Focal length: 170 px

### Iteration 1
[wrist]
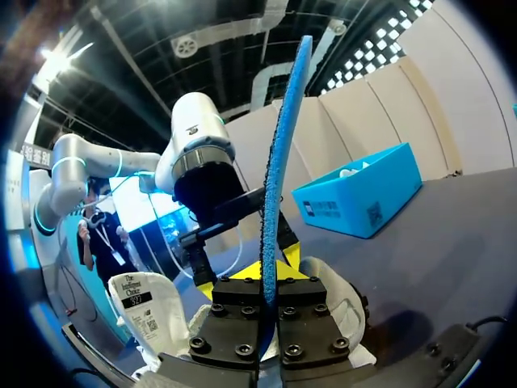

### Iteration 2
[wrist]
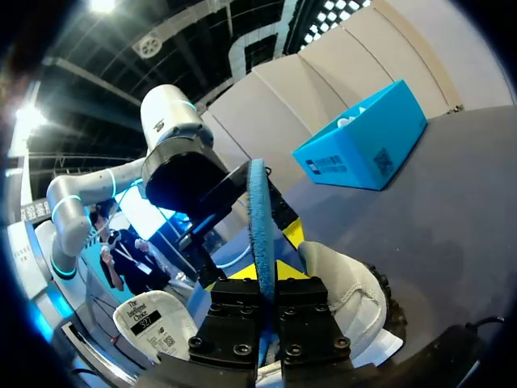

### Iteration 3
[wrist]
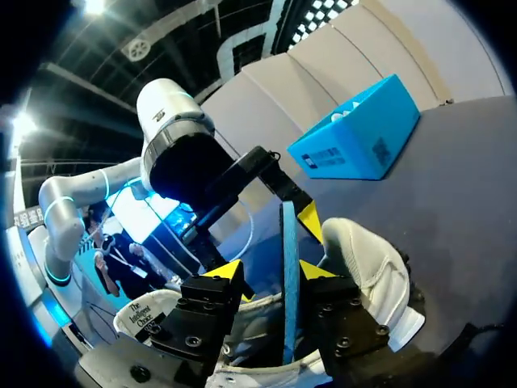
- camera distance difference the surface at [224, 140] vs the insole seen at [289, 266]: 1664 mm
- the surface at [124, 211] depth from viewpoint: 1284 mm
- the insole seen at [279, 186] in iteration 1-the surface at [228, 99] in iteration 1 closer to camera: the insole seen at [279, 186] in iteration 1
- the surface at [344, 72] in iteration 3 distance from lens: 1541 mm
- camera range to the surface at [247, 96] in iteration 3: 1575 mm
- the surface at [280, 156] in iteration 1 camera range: 76 mm
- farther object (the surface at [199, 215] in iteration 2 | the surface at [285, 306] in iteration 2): the surface at [199, 215] in iteration 2
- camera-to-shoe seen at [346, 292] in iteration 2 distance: 79 mm
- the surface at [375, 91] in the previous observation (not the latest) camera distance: 1499 mm
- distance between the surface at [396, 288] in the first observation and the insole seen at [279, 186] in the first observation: 213 mm
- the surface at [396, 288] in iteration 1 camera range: 150 mm
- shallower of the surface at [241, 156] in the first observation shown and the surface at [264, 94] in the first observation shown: the surface at [241, 156] in the first observation shown
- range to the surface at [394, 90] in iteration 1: 1465 mm
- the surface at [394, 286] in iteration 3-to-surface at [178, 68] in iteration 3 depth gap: 3263 mm
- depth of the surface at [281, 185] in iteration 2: 1850 mm
